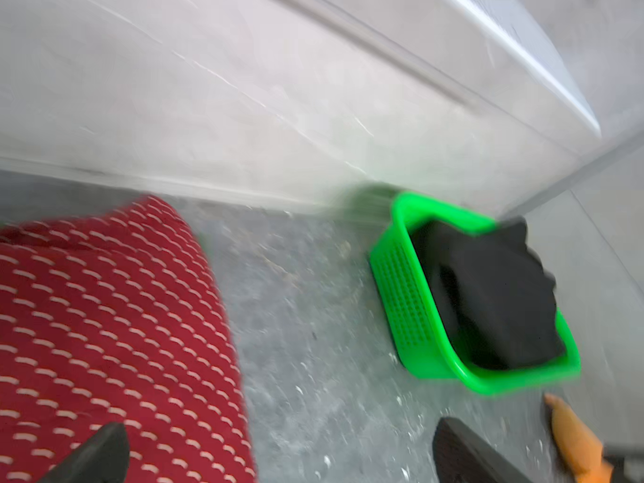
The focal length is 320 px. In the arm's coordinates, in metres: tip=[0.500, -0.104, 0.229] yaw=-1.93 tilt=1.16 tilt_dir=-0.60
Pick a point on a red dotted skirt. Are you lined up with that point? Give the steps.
Red dotted skirt: at (39, 367)
Where the gripper would land if lowered vertically: (173, 477)
Error right in the image ≈ -0.089 m
Error up in the image ≈ 0.048 m
Image right, in the arm's axes = (cos(yaw), sin(yaw)) = (cos(-1.93), sin(-1.93)) = (-0.352, -0.936)
Image up, in the arm's axes = (-sin(yaw), cos(yaw)) = (0.936, -0.352)
Move = error right × image right + error up × image up = -0.089 × (-0.352, -0.936) + 0.048 × (0.936, -0.352) = (0.076, 0.066) m
Target = tip + move = (0.500, -0.104) + (0.076, 0.066) = (0.576, -0.038) m
Length of the move = √(0.076² + 0.066²) = 0.101 m
Lined up (within 0.02 m)? 0.101 ≥ 0.02, so no
